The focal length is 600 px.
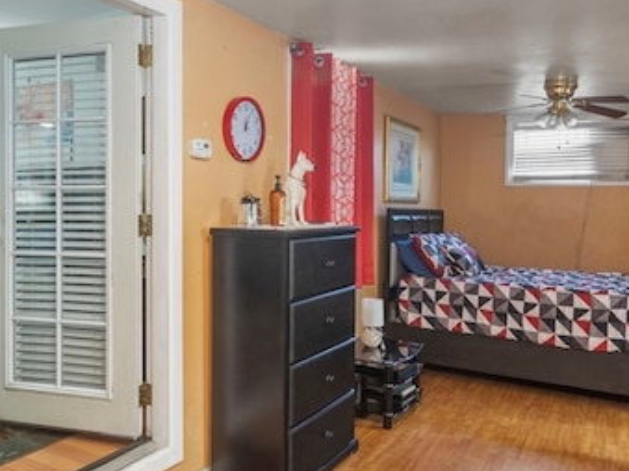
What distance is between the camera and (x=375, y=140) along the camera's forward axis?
15.4ft

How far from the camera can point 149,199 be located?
2.47m

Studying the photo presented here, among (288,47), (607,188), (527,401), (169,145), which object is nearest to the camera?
(169,145)

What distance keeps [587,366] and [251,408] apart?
8.58 feet

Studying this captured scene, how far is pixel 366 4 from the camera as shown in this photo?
2.66 m

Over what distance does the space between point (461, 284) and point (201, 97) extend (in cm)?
274

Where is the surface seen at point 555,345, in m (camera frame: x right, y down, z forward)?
(1.64, 0.74, 4.30)

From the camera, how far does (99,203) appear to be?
252 centimetres

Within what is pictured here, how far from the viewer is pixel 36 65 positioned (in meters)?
2.58

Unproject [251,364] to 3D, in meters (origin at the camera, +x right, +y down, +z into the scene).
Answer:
(-0.28, 0.55, 2.63)

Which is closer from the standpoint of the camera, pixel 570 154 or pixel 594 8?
pixel 594 8

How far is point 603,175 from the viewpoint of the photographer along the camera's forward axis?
585 centimetres

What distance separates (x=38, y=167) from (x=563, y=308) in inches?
137

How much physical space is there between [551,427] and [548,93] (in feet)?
7.32

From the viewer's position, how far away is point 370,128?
4.17 m

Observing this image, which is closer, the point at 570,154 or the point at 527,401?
the point at 527,401

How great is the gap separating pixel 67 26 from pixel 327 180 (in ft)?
5.40

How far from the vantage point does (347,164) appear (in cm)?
380

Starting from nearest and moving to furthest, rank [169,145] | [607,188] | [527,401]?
[169,145], [527,401], [607,188]

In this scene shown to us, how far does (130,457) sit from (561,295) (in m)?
3.11

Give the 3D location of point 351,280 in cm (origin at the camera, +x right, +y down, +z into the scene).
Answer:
(18, 22, 302)

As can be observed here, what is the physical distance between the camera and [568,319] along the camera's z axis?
4273 mm

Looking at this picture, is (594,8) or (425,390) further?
(425,390)
